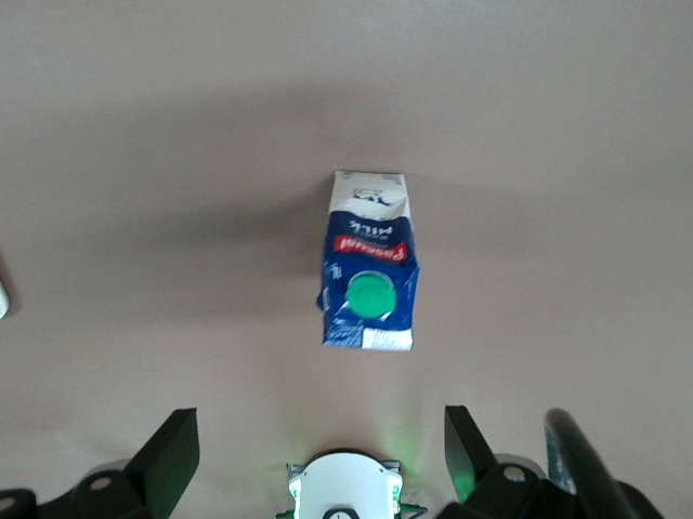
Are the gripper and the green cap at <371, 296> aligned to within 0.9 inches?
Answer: no
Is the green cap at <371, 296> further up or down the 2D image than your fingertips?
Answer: up
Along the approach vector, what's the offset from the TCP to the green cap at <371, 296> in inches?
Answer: 5.3 inches
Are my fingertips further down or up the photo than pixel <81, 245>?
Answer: down
